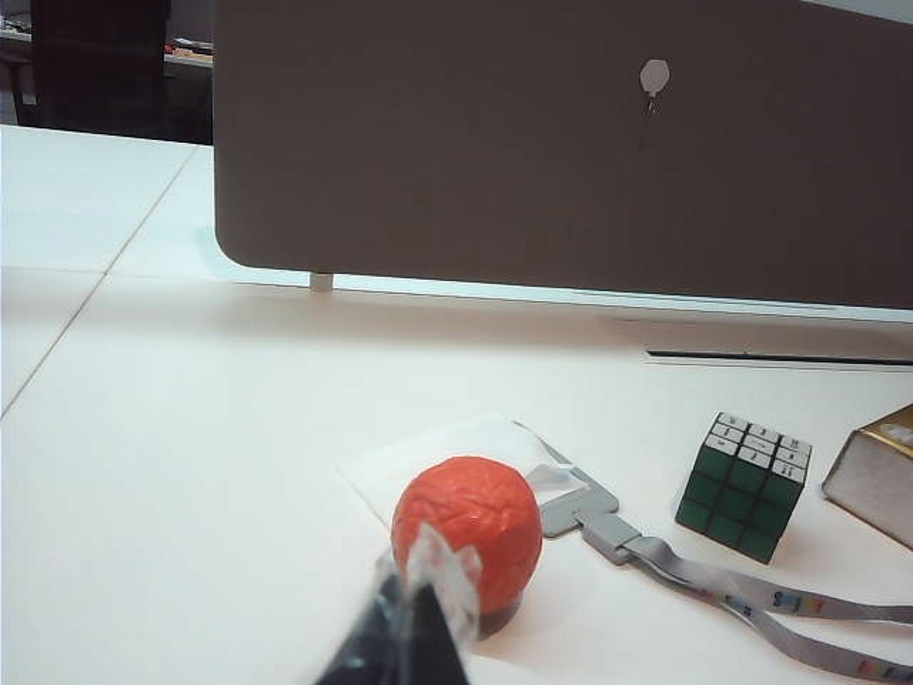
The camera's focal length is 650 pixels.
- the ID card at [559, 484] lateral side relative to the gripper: right
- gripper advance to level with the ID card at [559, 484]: 10 inches
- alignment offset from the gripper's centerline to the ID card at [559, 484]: right by 3 inches; down by 8 inches
